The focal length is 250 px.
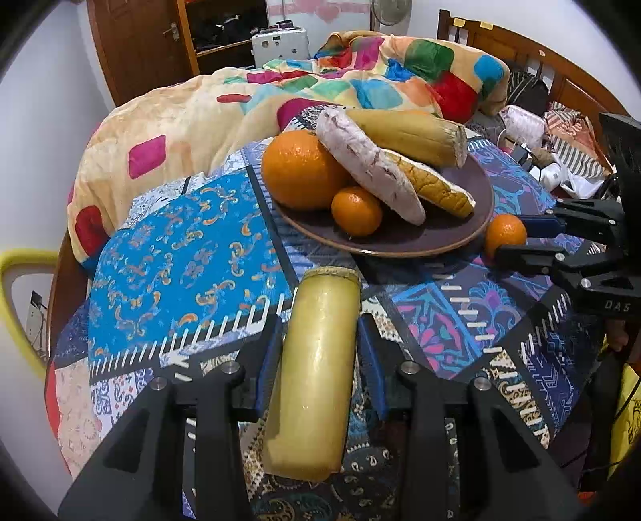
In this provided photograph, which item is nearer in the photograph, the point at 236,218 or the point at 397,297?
the point at 397,297

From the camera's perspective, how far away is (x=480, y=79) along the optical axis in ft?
1.31

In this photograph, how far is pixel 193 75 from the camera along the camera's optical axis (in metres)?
1.25

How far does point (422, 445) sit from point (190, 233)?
0.22 metres

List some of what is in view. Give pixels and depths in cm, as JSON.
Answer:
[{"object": "colourful blanket", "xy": [361, 80], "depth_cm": 48.4}, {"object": "round table", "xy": [180, 248], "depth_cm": 18.5}, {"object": "brown plate", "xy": [461, 236], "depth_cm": 14.3}]

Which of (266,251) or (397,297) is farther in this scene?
(266,251)

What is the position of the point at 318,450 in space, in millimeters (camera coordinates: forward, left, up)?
(75, 1, -75)

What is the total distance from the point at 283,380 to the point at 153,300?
13.2 centimetres

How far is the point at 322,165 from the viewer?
0.474 ft

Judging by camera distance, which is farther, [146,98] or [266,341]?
[146,98]

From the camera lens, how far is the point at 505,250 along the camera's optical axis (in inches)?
4.99

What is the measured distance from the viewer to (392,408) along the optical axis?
0.206ft

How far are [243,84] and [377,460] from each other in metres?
0.82

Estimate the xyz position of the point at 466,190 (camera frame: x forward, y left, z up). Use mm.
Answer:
(184, -128, 60)

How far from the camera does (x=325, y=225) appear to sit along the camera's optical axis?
17.0 centimetres

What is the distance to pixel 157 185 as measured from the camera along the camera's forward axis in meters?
0.35

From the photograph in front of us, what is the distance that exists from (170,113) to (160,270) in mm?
501

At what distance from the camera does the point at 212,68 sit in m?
1.41
